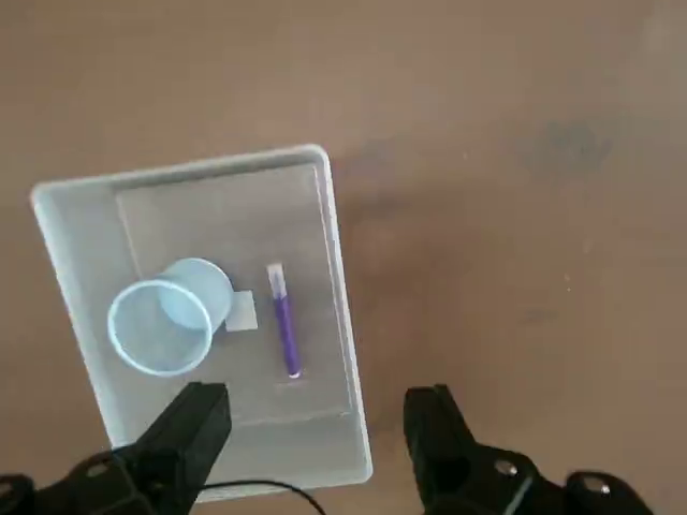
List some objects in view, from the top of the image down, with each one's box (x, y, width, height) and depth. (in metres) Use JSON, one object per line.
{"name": "white plastic tray", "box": [32, 145, 340, 343], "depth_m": 0.385}
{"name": "clear plastic cup", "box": [107, 258, 127, 119], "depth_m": 0.437}
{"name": "purple marker", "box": [267, 263, 35, 116], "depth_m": 0.453}
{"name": "white square eraser", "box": [225, 291, 33, 41], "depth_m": 0.465}

